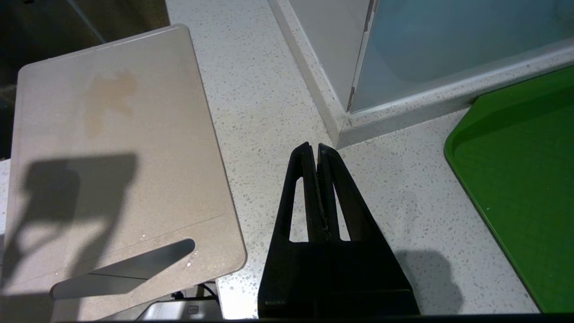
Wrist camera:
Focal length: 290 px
[request] Give me the depth of the spot at (158, 72).
1. 189 mm 2. 410 mm
[reply] 2.
[request] The spot at (223, 213) is how far from the camera?
1. 314 mm 2. 152 mm
[reply] 1.
[request] What depth would a depth sensor at the camera report for the spot at (103, 288)?
1. 99 mm 2. 487 mm 3. 169 mm 4. 287 mm
[reply] 4.
[request] How much distance separates the camera from the spot at (520, 296)?
1. 483 mm 2. 84 mm 3. 270 mm 4. 151 mm
[reply] 3.
[request] Report the point-to-point distance between the spot at (158, 72) and the spot at (103, 288).
1. 543 mm 2. 282 mm 3. 1044 mm
[reply] 2.
[request] Tell me the distance from the camera to the spot at (391, 160).
1. 658 mm 2. 335 mm 3. 171 mm 4. 87 mm
[reply] 2.
[request] Depth estimate for the spot at (420, 67), please.
1. 296 mm 2. 178 mm
[reply] 1.
